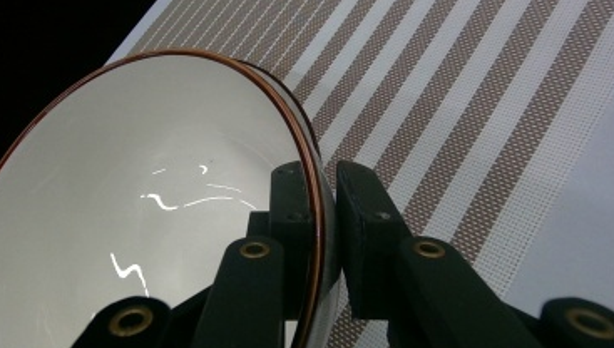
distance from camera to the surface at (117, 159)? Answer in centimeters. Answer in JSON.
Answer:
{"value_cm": 16.1}
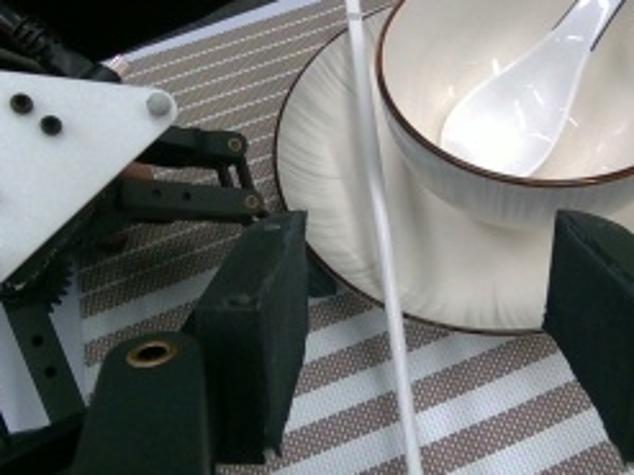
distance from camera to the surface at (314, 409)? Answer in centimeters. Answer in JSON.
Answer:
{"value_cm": 21.1}
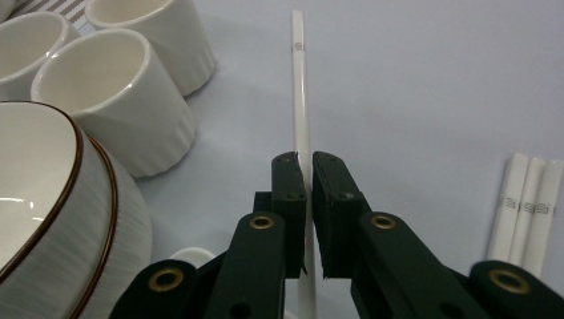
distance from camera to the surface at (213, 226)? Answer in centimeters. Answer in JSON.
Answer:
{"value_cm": 16.9}
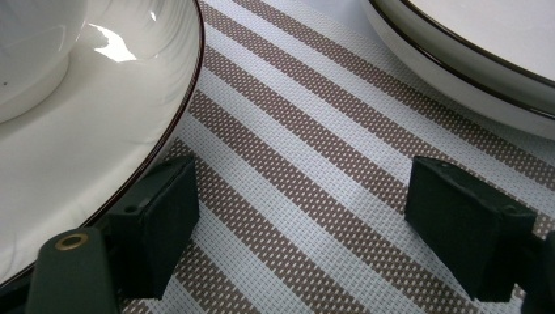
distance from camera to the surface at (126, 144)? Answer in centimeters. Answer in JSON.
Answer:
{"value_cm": 10.5}
